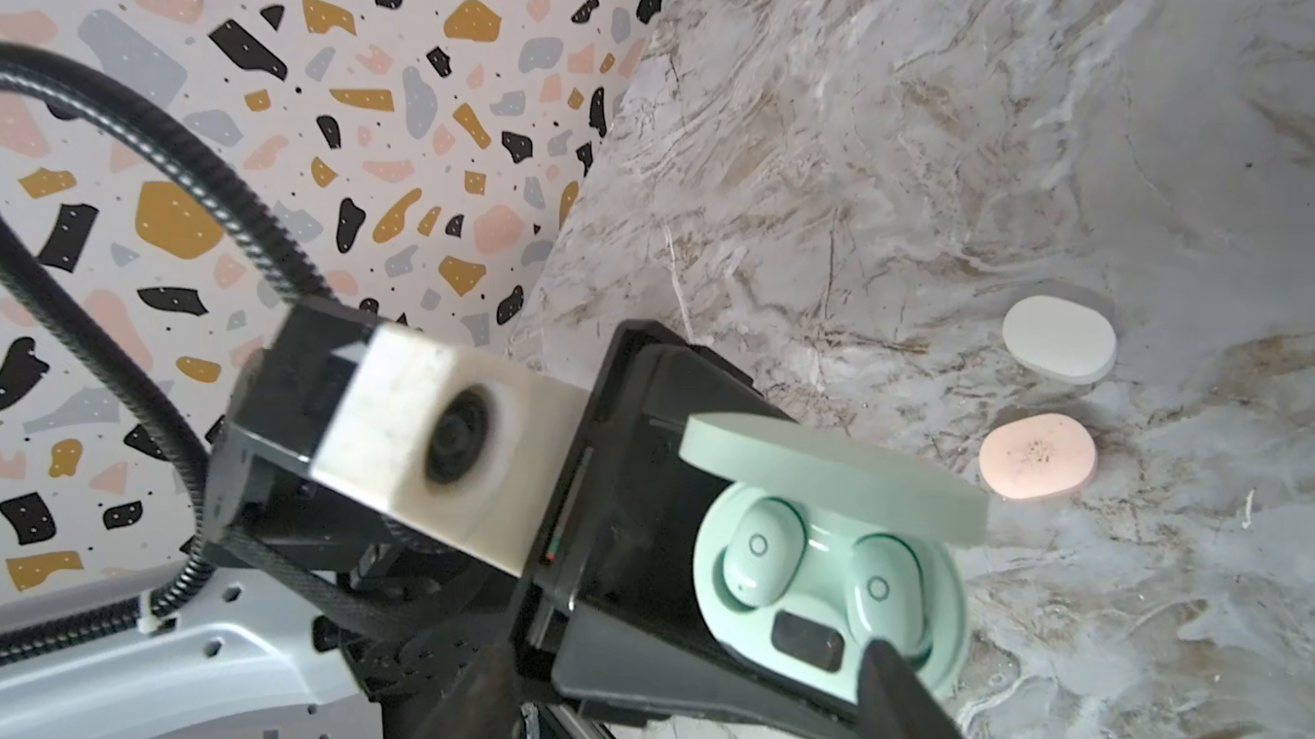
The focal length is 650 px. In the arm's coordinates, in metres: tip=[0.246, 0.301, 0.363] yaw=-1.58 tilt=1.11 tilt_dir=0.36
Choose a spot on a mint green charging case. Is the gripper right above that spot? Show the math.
Mint green charging case: at (828, 615)
Going straight down, the gripper lands at: (833, 682)
Offset right in the image ≈ 0.001 m
Offset up in the image ≈ 0.011 m
Image right, in the arm's axes = (cos(yaw), sin(yaw)) = (cos(-1.58), sin(-1.58)) = (-0.009, -1.000)
Image up, in the arm's axes = (-sin(yaw), cos(yaw)) = (1.000, -0.009)
Move = offset right · image right + offset up · image up = 0.001 · (-0.009, -1.000) + 0.011 · (1.000, -0.009) = (0.011, -0.001) m
New position = tip + move = (0.246, 0.301) + (0.011, -0.001) = (0.257, 0.300) m
Length of the move = √(0.011² + (-0.001)²) = 0.011 m
Lined up (within 0.02 m)? 0.011 < 0.02, so yes
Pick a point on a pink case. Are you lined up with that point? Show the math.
Pink case: at (1037, 457)
Going straight down, the gripper lands at: (833, 682)
Offset right in the image ≈ 0.016 m
Offset up in the image ≈ 0.106 m
Image right, in the arm's axes = (cos(yaw), sin(yaw)) = (cos(-1.58), sin(-1.58)) = (-0.009, -1.000)
Image up, in the arm's axes = (-sin(yaw), cos(yaw)) = (1.000, -0.009)
Move = offset right · image right + offset up · image up = 0.016 · (-0.009, -1.000) + 0.106 · (1.000, -0.009) = (0.106, -0.017) m
New position = tip + move = (0.246, 0.301) + (0.106, -0.017) = (0.352, 0.284) m
Length of the move = √(0.106² + (-0.017)²) = 0.107 m
Lined up (within 0.02 m)? 0.107 ≥ 0.02, so no
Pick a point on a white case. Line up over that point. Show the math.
White case: at (1058, 337)
Going straight down, the gripper lands at: (833, 682)
Offset right in the image ≈ 0.043 m
Offset up in the image ≈ 0.167 m
Image right, in the arm's axes = (cos(yaw), sin(yaw)) = (cos(-1.58), sin(-1.58)) = (-0.009, -1.000)
Image up, in the arm's axes = (-sin(yaw), cos(yaw)) = (1.000, -0.009)
Move = offset right · image right + offset up · image up = 0.043 · (-0.009, -1.000) + 0.167 · (1.000, -0.009) = (0.167, -0.045) m
New position = tip + move = (0.246, 0.301) + (0.167, -0.045) = (0.413, 0.256) m
Length of the move = √(0.167² + (-0.045)²) = 0.173 m
Lined up before moving (within 0.02 m)? 0.173 ≥ 0.02, so no
